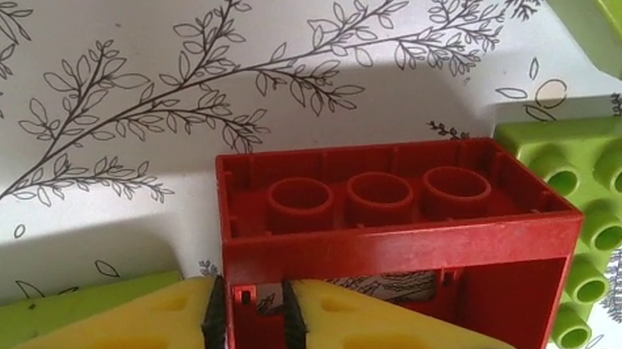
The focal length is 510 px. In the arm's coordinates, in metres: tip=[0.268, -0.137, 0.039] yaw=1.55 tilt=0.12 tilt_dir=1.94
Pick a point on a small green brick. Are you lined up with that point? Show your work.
Small green brick: at (592, 159)
Where the gripper would land: (255, 300)
Offset right in the picture ≈ 0.078 m
Offset up in the picture ≈ 0.014 m
Picture right, in the arm's axes = (cos(yaw), sin(yaw)) = (cos(1.55), sin(1.55)) = (0.021, 1.000)
Picture up, in the arm's axes = (-sin(yaw), cos(yaw)) = (-1.000, 0.021)
Move = offset right × picture right + offset up × picture up = 0.078 × (0.021, 1.000) + 0.014 × (-1.000, 0.021) = (-0.012, 0.078) m
New position = tip + move = (0.268, -0.137) + (-0.012, 0.078) = (0.256, -0.059) m
Distance to move = √((-0.012)² + 0.078²) = 0.079 m
Lined up (within 0.02 m)? 0.079 ≥ 0.02, so no
